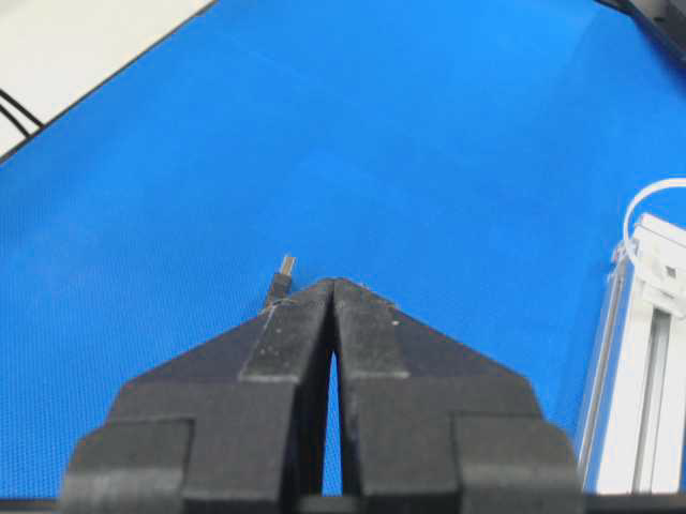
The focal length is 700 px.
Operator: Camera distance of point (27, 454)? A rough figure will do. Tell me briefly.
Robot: It's about 23 centimeters away.
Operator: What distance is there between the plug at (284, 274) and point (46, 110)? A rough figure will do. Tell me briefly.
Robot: Around 15 centimeters.
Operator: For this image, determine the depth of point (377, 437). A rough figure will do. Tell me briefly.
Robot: Maybe 8 centimeters.
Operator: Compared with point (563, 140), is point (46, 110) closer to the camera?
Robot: yes
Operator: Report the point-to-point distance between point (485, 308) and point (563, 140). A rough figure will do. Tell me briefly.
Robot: Looks like 15 centimeters.
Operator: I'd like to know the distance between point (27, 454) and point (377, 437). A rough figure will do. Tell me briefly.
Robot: ~18 centimeters
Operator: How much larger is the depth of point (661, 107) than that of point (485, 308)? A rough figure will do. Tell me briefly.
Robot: 15 centimeters, approximately.
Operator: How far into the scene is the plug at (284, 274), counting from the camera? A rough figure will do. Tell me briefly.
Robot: About 29 centimeters.
